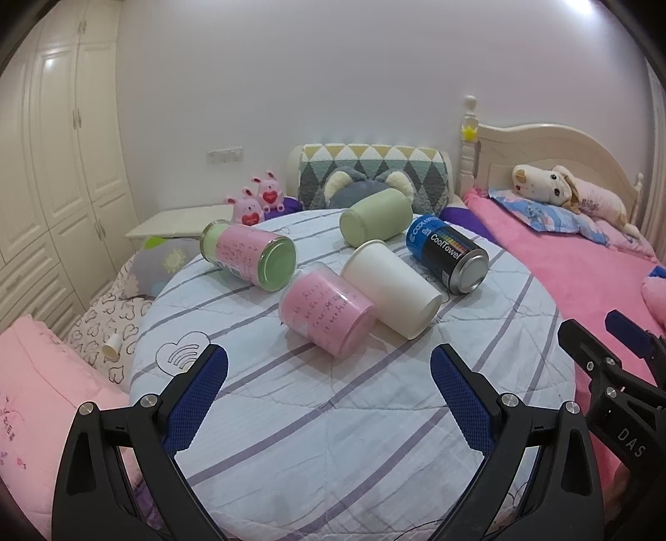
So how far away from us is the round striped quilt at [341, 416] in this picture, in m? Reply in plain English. The round striped quilt at [341, 416] appears at a camera distance of 0.169 m.
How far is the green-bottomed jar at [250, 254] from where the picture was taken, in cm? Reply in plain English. The estimated depth of the green-bottomed jar at [250, 254] from the camera is 27.6 cm.
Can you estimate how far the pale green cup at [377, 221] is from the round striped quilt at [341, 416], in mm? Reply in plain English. A straight line from the round striped quilt at [341, 416] to the pale green cup at [377, 221] would be 277 mm long.
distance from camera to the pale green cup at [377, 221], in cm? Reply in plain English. The camera is separated from the pale green cup at [377, 221] by 36.7 cm.
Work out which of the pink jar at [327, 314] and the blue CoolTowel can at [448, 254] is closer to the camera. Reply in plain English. Comparing the pink jar at [327, 314] with the blue CoolTowel can at [448, 254], the nearer to the camera is the pink jar.
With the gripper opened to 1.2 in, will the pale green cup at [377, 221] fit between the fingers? no
